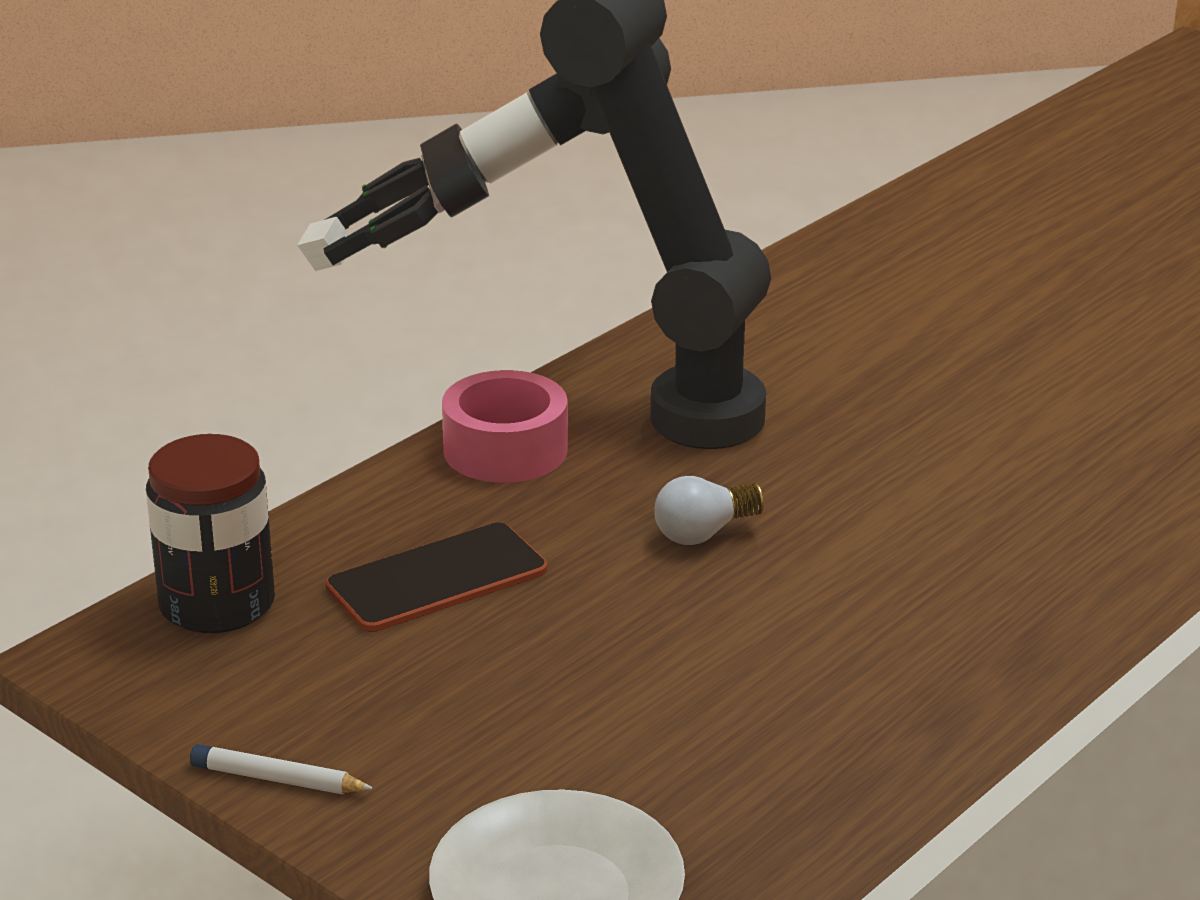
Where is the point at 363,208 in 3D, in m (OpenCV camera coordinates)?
(-0.212, -0.217, 2.121)

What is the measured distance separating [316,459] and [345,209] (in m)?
1.126

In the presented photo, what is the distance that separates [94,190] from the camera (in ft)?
12.979

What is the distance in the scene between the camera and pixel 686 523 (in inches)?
71.96

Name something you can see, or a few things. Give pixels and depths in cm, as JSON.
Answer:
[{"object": "phone", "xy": [435, 576], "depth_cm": 180.6}, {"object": "jar", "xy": [210, 533], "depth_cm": 170.3}]

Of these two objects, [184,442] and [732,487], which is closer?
[184,442]

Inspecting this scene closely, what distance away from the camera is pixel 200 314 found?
3576 millimetres

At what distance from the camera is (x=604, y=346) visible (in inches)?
84.27

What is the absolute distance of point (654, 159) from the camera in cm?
189.2

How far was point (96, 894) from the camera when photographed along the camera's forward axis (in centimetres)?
246.3

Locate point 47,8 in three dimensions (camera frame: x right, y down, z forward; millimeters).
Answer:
(-934, -746, 3996)

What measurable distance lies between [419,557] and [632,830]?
14.51 inches

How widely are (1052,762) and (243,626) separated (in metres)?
0.635

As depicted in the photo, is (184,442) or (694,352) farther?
(694,352)

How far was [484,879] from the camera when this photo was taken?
1515 mm

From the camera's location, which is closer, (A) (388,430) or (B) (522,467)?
(B) (522,467)

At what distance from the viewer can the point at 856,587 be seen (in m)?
1.810

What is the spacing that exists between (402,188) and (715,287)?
356 millimetres
